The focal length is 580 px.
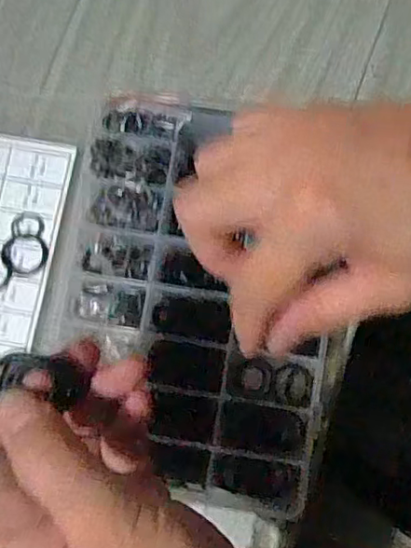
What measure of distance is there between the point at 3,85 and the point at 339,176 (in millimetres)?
234

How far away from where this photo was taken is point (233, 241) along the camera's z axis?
0.703ft

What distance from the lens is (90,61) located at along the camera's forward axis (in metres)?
0.345

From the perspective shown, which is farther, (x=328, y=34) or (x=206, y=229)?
(x=328, y=34)

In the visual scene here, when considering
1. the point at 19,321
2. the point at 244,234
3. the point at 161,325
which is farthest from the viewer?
the point at 19,321

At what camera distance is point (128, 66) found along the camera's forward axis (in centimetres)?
34.1

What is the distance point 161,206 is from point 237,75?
3.78 inches

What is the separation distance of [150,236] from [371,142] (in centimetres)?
13.0

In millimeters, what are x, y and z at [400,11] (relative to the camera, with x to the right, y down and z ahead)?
(109, -143, 333)

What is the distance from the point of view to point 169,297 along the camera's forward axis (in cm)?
28.2

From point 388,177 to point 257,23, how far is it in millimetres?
194

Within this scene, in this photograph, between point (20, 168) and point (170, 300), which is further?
point (20, 168)

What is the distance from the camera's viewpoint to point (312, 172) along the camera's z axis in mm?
184

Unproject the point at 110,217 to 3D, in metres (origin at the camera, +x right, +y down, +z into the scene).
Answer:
(-0.044, -0.025, 0.292)

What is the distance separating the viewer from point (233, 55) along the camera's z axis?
1.112 ft

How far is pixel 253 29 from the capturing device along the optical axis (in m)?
0.341

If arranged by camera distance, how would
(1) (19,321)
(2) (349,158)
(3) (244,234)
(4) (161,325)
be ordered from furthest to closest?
(1) (19,321)
(4) (161,325)
(3) (244,234)
(2) (349,158)

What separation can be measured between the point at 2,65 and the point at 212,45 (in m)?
0.117

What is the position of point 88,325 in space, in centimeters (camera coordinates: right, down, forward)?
(-5.5, 2.6, 28.4)

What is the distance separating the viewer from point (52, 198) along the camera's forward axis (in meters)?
0.327

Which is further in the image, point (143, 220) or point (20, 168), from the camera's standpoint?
point (20, 168)

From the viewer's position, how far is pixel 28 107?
0.345 m
